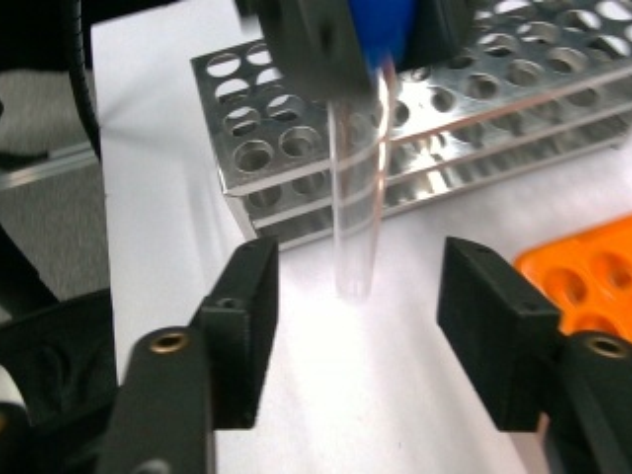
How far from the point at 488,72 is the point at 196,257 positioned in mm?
193

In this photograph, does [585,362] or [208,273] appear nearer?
[585,362]

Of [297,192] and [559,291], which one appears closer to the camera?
[559,291]

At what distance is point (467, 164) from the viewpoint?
0.256m

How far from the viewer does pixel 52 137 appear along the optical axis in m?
1.281

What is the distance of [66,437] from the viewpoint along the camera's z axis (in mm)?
62

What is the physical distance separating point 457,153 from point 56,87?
1.556m

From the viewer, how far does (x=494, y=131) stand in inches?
9.20

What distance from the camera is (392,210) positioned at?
0.255 metres

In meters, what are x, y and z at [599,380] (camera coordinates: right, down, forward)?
(0.039, 0.020, 0.058)

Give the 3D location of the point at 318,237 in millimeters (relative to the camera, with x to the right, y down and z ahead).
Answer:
(2, 1, 253)

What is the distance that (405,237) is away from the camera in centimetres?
25.6

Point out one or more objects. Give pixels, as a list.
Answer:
- clear plastic test tube (354, 208)

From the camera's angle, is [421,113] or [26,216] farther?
[26,216]

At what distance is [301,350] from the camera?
0.752ft

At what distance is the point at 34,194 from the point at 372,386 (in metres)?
1.260

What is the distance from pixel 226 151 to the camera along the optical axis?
206 mm

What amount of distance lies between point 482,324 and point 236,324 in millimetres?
47
